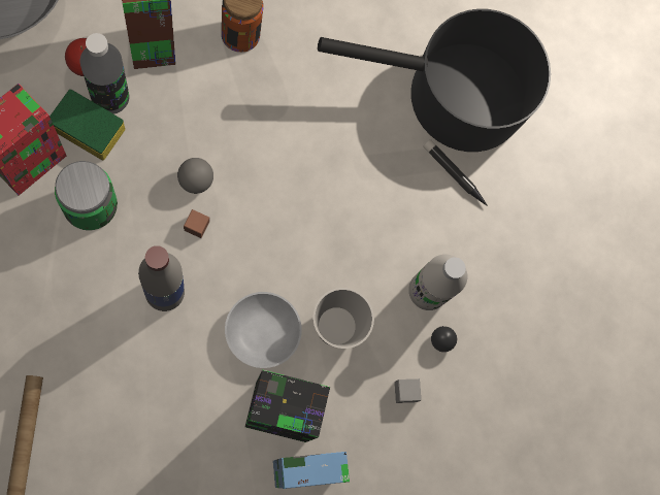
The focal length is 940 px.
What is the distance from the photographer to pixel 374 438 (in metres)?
1.408

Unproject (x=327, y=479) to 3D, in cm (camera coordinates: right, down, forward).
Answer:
(-0.3, 30.1, 121.7)

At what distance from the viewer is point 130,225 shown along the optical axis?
143.9cm

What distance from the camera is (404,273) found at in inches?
58.12

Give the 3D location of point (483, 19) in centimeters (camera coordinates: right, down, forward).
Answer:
(24.4, -36.5, 150.2)

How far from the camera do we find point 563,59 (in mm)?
1603

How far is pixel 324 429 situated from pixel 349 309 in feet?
0.605

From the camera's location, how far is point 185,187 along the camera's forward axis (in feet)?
4.683

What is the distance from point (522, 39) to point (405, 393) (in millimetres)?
594

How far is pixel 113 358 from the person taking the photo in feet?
4.553

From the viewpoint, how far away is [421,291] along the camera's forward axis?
1.400 metres

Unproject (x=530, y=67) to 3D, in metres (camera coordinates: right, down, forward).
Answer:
(0.325, -0.292, 1.529)

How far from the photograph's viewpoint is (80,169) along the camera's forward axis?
1.348m

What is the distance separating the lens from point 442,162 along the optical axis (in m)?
1.514

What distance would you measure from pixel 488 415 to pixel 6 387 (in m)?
0.721
